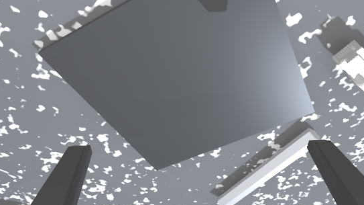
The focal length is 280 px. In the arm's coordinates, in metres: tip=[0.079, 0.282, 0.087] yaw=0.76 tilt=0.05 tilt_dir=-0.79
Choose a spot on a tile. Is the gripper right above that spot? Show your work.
Tile: pixel (189, 59)
Going straight down, the gripper lands at: (193, 81)
Gap right in the picture ≈ -0.002 m
Gap up in the picture ≈ 0.013 m
Picture right, in the arm's axes = (cos(yaw), sin(yaw)) = (cos(0.76), sin(0.76)) = (0.725, 0.689)
Picture up, in the arm's axes = (-sin(yaw), cos(yaw)) = (-0.689, 0.725)
Move = gap right × picture right + gap up × picture up = -0.002 × (0.725, 0.689) + 0.013 × (-0.689, 0.725) = (-0.010, 0.008) m
Goal = tip + move = (0.079, 0.282) + (-0.010, 0.008) = (0.069, 0.290) m
Distance to move = √((-0.010)² + 0.008²) = 0.013 m
Lined up (within 0.02 m)? 0.013 < 0.02, so yes
